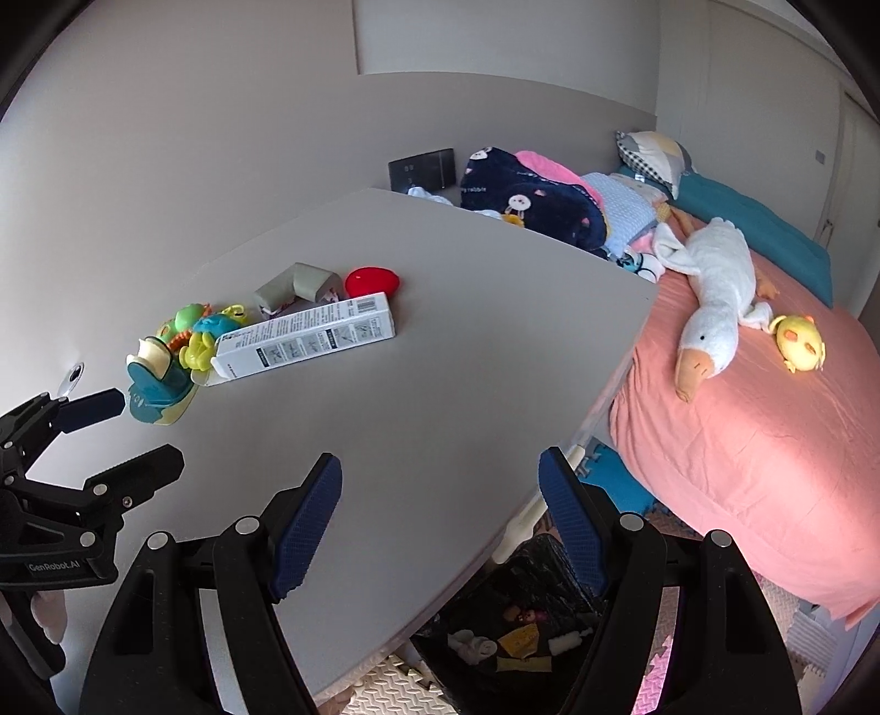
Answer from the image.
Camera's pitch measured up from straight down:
44 degrees
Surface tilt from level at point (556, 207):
31 degrees
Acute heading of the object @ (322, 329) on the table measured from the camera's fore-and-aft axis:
76 degrees
